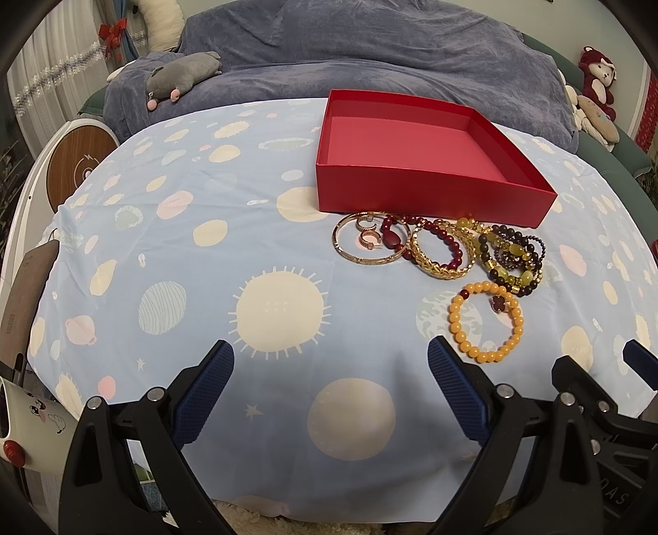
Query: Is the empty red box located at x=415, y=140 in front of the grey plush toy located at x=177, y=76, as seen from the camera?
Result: yes
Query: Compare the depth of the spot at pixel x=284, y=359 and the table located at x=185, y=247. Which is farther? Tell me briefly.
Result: The table located at x=185, y=247.
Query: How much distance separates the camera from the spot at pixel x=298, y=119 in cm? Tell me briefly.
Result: 36.1 centimetres or so.
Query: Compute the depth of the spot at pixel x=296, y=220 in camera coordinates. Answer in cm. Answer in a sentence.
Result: Its depth is about 21.6 centimetres.
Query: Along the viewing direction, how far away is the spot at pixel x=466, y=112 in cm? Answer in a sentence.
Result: I'd estimate 31.8 centimetres.
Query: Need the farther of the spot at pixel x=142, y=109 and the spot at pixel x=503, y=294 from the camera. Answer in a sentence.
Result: It's the spot at pixel x=142, y=109.
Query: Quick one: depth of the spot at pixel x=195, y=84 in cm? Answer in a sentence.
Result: The depth is 81.3 centimetres.
